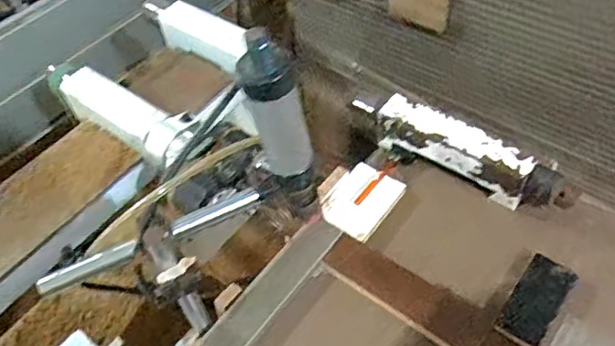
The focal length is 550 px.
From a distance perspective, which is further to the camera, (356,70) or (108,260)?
(356,70)

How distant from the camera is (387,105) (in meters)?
0.73

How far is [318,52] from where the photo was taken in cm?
133.4

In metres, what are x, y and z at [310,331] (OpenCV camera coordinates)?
(0.004, 0.175, 0.608)

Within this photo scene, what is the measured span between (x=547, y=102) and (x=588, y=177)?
0.17m

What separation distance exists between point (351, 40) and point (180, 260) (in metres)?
0.88

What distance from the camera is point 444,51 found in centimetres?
112.7

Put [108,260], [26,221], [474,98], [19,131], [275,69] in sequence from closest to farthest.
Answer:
[275,69]
[108,260]
[26,221]
[474,98]
[19,131]

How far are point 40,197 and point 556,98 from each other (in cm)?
91.0

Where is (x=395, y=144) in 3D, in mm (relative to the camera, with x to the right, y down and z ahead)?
(119, -39, 744)

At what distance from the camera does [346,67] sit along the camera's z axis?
1320 mm

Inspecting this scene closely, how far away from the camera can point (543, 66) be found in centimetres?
103.2

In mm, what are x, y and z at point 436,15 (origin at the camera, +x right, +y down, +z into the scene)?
(247, -303, 1062)

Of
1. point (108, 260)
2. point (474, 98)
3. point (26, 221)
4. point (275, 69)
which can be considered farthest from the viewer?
point (474, 98)

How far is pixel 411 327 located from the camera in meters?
0.59

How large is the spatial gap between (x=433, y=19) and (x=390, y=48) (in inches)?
6.11

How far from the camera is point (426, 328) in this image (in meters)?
0.59

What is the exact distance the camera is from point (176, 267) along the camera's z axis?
0.50 meters

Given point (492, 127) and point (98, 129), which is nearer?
point (98, 129)

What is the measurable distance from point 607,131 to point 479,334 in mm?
633

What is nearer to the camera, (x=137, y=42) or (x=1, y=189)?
(x=1, y=189)

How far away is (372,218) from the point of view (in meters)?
0.68

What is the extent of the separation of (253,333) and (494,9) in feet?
2.49
